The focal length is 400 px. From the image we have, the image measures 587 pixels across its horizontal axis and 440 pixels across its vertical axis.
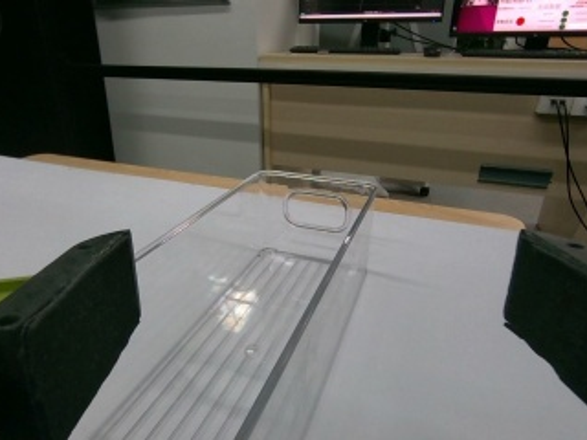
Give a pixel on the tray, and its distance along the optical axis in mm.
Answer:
(266, 321), 263 mm

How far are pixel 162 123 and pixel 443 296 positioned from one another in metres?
1.633

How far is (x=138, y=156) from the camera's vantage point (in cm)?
181.7

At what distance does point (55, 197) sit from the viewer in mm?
470

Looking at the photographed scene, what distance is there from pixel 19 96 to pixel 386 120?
4.322ft

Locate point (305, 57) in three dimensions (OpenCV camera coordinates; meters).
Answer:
(0.042, -0.575, 1.408)

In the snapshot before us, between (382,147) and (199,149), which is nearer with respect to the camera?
(382,147)

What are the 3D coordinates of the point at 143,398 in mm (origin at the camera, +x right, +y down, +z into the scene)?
(-77, 92, 203)

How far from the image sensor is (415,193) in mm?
2163

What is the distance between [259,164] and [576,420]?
1.487m

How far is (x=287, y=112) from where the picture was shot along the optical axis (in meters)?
1.519

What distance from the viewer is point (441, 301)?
28.7 cm

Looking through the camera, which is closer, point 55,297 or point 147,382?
point 55,297

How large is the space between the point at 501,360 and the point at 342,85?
3.178 ft

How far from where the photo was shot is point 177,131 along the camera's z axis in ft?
5.550

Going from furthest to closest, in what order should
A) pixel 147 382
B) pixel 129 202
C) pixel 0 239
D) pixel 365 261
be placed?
pixel 129 202 > pixel 0 239 > pixel 365 261 > pixel 147 382

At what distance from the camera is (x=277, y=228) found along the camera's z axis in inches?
13.48

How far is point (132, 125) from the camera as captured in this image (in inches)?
69.32
